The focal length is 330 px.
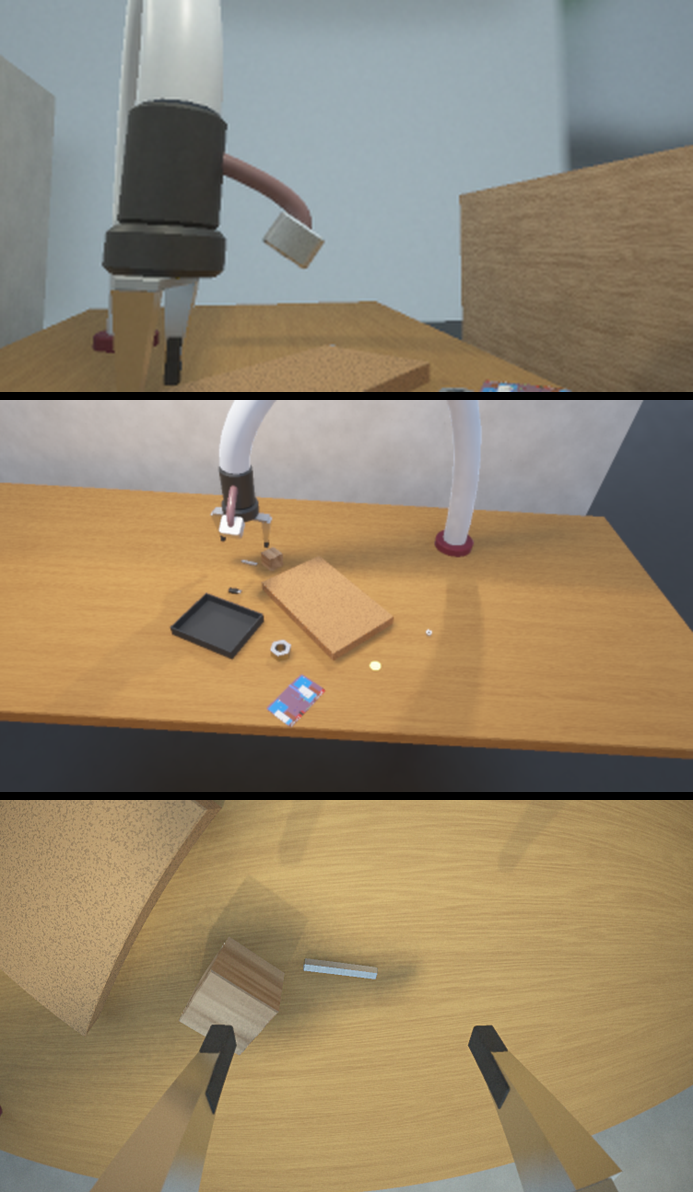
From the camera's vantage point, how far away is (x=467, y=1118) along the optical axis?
25.5cm

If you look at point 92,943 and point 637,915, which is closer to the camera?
point 92,943

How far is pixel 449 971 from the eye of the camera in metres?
0.170

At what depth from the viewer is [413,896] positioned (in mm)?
145

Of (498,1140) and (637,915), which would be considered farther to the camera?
(498,1140)

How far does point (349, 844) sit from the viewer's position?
5.11 inches

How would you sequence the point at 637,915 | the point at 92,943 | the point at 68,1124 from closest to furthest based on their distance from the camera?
the point at 92,943 < the point at 637,915 < the point at 68,1124

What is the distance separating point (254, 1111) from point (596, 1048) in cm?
28.9

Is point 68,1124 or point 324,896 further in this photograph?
point 68,1124

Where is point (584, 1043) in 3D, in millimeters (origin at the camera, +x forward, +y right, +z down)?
(220, 196, 40)

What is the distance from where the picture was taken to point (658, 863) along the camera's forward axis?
13.5 cm

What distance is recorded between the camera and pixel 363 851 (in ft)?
0.432

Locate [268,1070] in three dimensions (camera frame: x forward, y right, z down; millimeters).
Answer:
(200, -50, 47)

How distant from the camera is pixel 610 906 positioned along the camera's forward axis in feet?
0.499

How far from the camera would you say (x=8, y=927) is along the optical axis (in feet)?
0.343

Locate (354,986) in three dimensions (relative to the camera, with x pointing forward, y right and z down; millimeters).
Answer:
(170, 4, -5)

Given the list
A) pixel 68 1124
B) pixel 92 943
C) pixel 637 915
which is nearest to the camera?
pixel 92 943

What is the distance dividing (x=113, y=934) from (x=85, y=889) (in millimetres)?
24

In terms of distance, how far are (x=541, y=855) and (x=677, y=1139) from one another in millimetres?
691

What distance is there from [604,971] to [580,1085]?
13.7 centimetres

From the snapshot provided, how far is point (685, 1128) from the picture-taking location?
372 millimetres

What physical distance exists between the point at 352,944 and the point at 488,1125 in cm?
22.1

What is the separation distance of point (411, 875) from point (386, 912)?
0.021 metres
